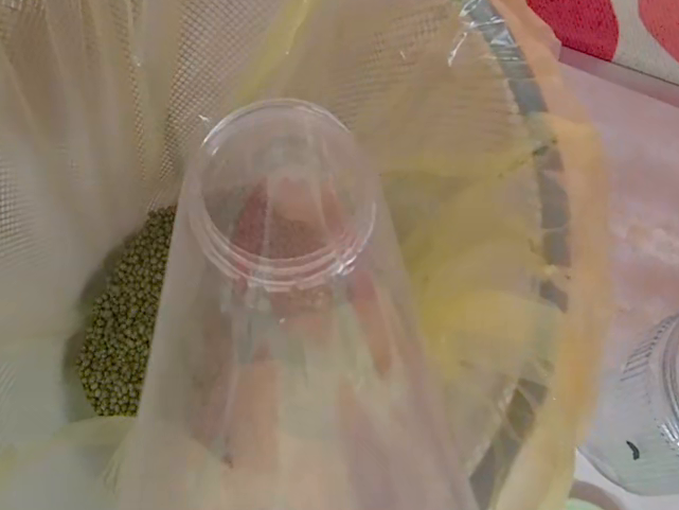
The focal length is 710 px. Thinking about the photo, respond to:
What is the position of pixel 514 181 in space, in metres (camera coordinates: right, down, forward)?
(0.052, -0.022, 0.218)

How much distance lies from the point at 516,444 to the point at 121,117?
0.771 feet

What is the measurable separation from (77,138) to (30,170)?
0.028 metres

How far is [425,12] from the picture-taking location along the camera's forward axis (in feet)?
0.806

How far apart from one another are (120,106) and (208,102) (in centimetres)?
4.1

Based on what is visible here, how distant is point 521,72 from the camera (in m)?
0.221

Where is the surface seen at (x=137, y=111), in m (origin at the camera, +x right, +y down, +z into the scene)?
(-0.098, -0.065, 0.330)

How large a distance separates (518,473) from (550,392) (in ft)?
0.066

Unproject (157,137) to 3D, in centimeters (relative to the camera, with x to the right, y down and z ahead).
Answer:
(-9.3, -5.7, 35.2)

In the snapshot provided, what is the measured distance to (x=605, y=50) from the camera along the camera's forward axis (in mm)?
578

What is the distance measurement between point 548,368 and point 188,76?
0.680 ft

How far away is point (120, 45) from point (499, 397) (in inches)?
8.15

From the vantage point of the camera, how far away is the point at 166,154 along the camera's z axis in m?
0.365

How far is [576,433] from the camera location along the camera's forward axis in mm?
187

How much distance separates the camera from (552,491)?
0.178 m

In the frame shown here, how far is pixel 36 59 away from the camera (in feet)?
0.902

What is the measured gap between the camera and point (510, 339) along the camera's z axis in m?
0.189

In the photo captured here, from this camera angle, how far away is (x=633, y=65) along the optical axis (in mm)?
581
